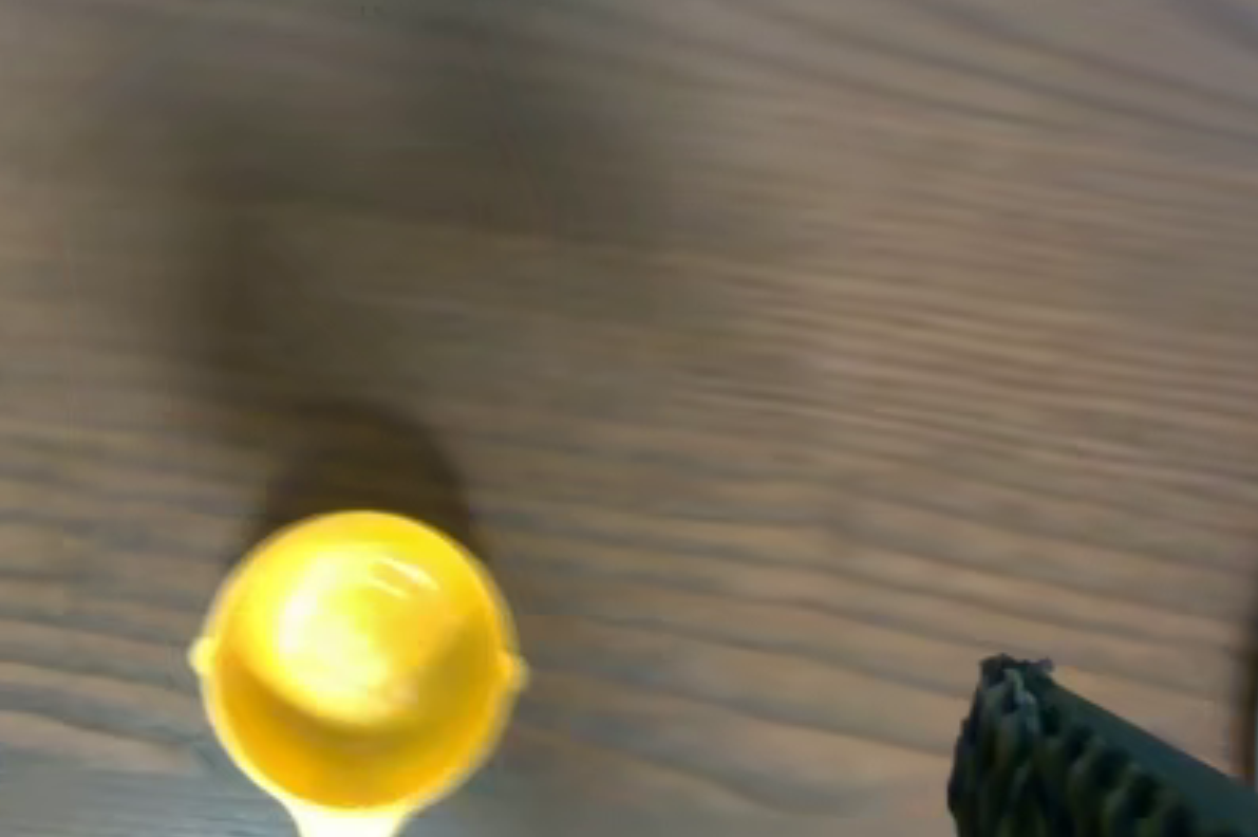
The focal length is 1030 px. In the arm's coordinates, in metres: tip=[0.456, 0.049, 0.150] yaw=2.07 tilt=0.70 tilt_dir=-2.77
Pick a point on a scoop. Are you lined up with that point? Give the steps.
Scoop: at (359, 670)
Going straight down, the gripper lands at: (406, 666)
Error right in the image ≈ -0.011 m
Error up in the image ≈ -0.001 m
Image right, in the arm's axes = (cos(yaw), sin(yaw)) = (cos(2.07), sin(2.07)) = (-0.479, 0.878)
Image up, in the arm's axes = (-sin(yaw), cos(yaw)) = (-0.878, -0.479)
Move = error right · image right + error up · image up = -0.011 · (-0.479, 0.878) + (-0.001) · (-0.878, -0.479) = (0.006, -0.009) m
Target = tip + move = (0.456, 0.049) + (0.006, -0.009) = (0.462, 0.040) m
Distance to move = √(0.006² + (-0.009)²) = 0.011 m
Lined up (within 0.02 m)? 0.011 < 0.02, so yes
